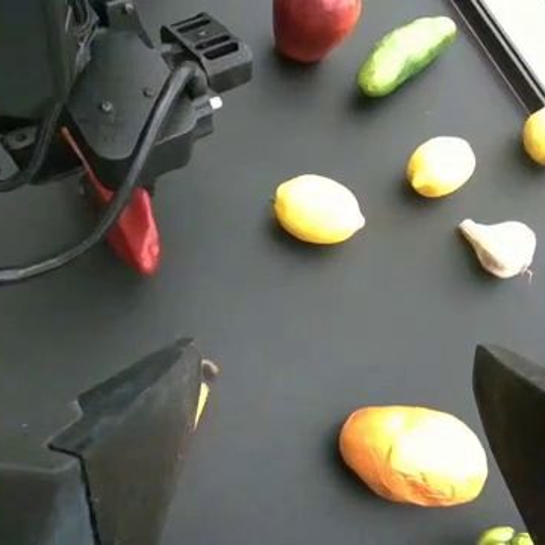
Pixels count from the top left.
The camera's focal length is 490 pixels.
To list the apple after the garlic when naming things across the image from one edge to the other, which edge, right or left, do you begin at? right
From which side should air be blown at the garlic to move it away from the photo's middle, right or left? left
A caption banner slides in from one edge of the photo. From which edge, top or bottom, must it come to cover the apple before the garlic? top
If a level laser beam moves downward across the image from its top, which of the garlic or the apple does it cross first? the apple
